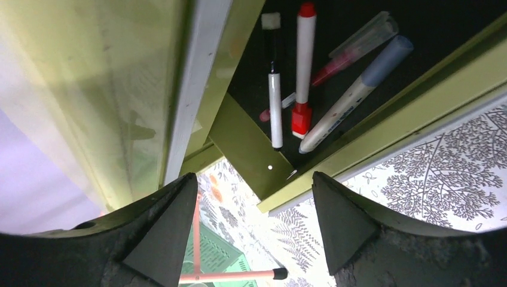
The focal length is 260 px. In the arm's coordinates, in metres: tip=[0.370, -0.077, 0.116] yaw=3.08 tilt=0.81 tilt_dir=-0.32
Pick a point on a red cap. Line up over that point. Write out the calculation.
Red cap: at (301, 112)
Going straight down, the gripper lands at: (331, 122)
Offset right in the picture ≈ -0.026 m
Offset up in the picture ≈ -0.002 m
Picture right, in the arm's axes = (cos(yaw), sin(yaw)) = (cos(3.08), sin(3.08)) = (-0.998, 0.062)
Picture up, in the arm's axes = (-sin(yaw), cos(yaw)) = (-0.062, -0.998)
Move = offset right × picture right + offset up × picture up = -0.026 × (-0.998, 0.062) + (-0.002) × (-0.062, -0.998) = (0.026, 0.000) m
New position = tip + move = (0.370, -0.077) + (0.026, 0.000) = (0.396, -0.077) m
Distance to move = √(0.026² + 0.000²) = 0.026 m
Lined up before the move (within 0.02 m)? 0.026 ≥ 0.02, so no
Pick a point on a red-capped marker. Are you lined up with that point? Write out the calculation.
Red-capped marker: at (300, 131)
Going straight down, the gripper lands at: (331, 122)
Offset right in the picture ≈ -0.027 m
Offset up in the picture ≈ -0.023 m
Picture right, in the arm's axes = (cos(yaw), sin(yaw)) = (cos(3.08), sin(3.08)) = (-0.998, 0.062)
Picture up, in the arm's axes = (-sin(yaw), cos(yaw)) = (-0.062, -0.998)
Move = offset right × picture right + offset up × picture up = -0.027 × (-0.998, 0.062) + (-0.023) × (-0.062, -0.998) = (0.028, 0.021) m
New position = tip + move = (0.370, -0.077) + (0.028, 0.021) = (0.398, -0.056) m
Distance to move = √(0.028² + 0.021²) = 0.035 m
Lined up (within 0.02 m)? 0.035 ≥ 0.02, so no
